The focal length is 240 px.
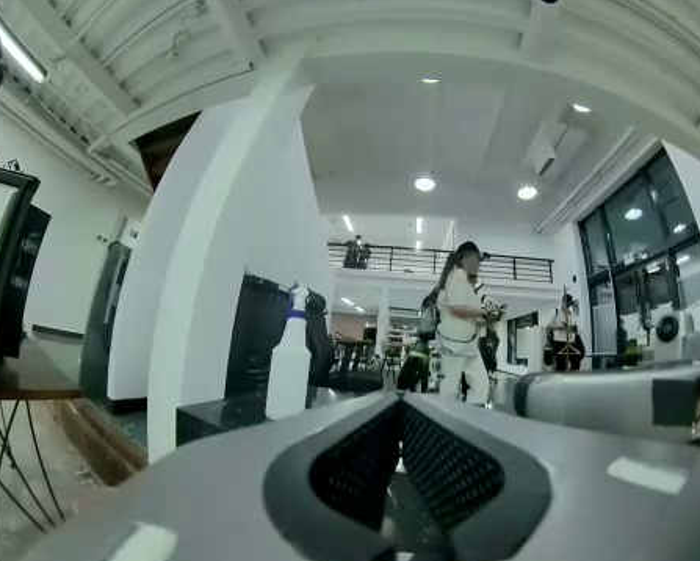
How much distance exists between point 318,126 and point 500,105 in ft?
13.677

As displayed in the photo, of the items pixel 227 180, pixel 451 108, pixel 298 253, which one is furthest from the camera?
pixel 451 108

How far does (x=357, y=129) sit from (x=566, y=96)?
5.094m

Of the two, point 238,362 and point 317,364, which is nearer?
point 238,362

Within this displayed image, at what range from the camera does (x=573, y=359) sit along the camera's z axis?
237.4cm

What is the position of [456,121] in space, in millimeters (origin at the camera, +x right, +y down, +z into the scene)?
(2200, -3589, 4301)

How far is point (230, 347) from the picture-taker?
4.092ft

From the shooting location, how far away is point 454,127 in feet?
14.625

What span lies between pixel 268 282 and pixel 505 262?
22.159 ft

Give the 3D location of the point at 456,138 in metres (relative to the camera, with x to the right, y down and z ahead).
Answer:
(2.367, -3.401, 4.693)

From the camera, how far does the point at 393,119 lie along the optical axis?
4.732 metres

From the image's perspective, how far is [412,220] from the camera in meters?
7.100

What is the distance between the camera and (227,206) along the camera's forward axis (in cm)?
91.0

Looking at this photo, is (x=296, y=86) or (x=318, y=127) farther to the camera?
(x=318, y=127)

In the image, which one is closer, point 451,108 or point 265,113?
point 265,113

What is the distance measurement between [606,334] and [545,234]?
12.231 feet

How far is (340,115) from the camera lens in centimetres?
490.3

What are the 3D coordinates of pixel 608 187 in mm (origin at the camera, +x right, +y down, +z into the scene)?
(5499, -2151, 3059)

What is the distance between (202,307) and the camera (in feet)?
2.717

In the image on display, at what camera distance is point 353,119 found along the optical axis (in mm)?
4960

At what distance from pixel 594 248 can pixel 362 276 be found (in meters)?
6.353

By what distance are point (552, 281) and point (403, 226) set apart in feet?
16.501

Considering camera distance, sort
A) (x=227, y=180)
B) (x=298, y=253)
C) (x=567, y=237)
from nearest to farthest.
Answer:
(x=227, y=180) < (x=298, y=253) < (x=567, y=237)
